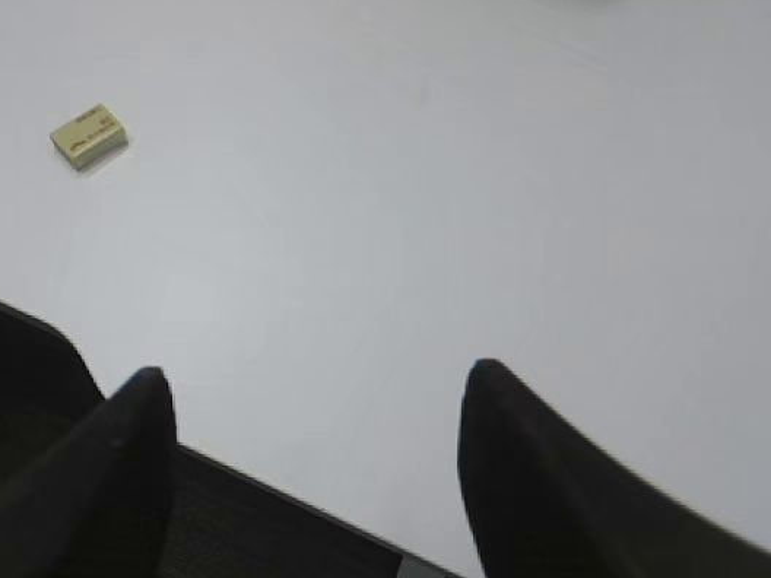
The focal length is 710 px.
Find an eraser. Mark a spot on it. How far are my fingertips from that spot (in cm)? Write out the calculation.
Where the fingertips would meet: at (323, 421), depth: about 12.1 cm
Eraser: at (95, 133), depth: about 36.8 cm
Forward = object depth - fingertip depth = 36.8 - 12.1 = 24.7 cm
Right of the fingertips: about -11.9 cm
Down from the fingertips: about -9.6 cm
Total distance = sqrt(forward^2 + right^2 + down^2) = sqrt(24.7^2 + (-11.9)^2 + (-9.6)^2) = 29.0 cm
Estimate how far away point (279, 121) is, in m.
0.40
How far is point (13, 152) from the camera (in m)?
0.37
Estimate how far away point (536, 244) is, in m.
0.37
